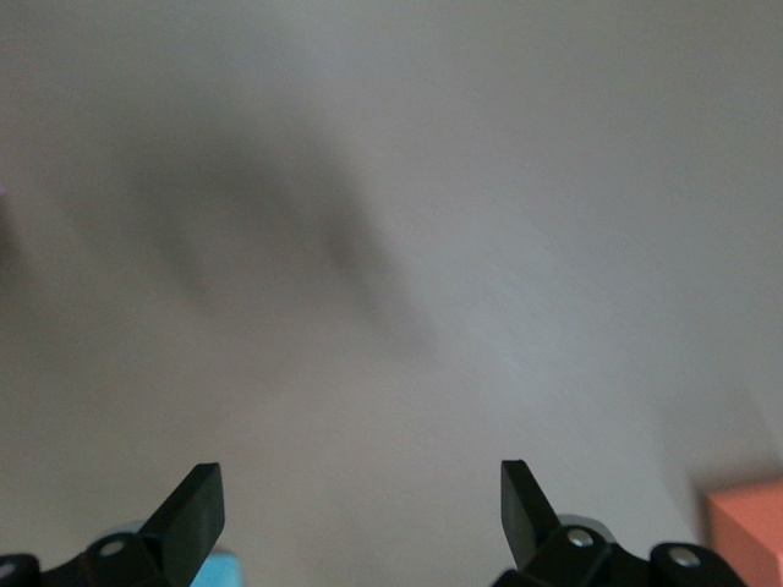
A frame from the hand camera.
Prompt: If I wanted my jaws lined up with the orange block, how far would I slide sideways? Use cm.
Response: 23 centimeters to the right

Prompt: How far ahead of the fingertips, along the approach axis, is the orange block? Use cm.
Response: about 12 centimeters

